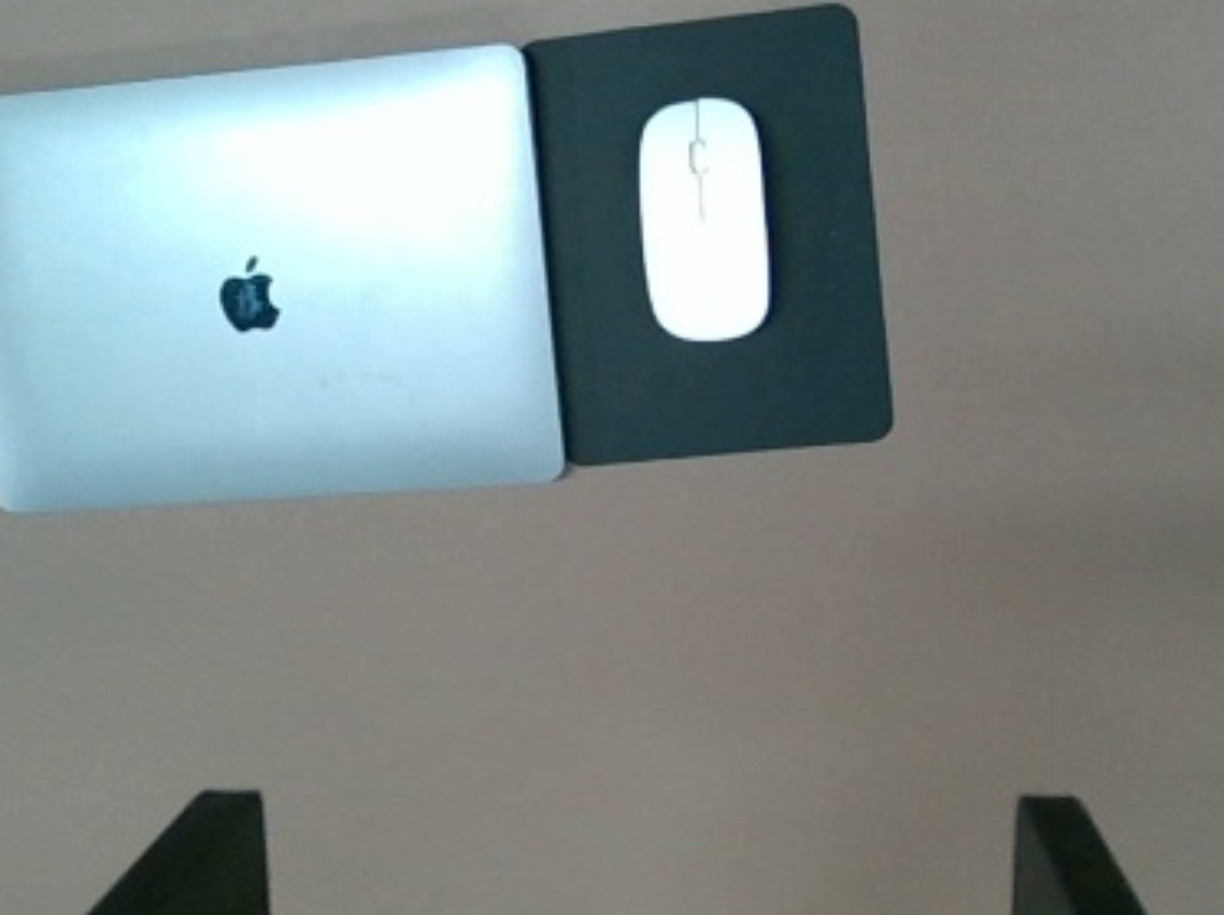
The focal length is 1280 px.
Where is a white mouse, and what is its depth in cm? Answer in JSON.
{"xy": [697, 162], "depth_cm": 59.6}
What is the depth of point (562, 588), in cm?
64.4
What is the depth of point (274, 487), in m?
0.64
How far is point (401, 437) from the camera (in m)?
0.63
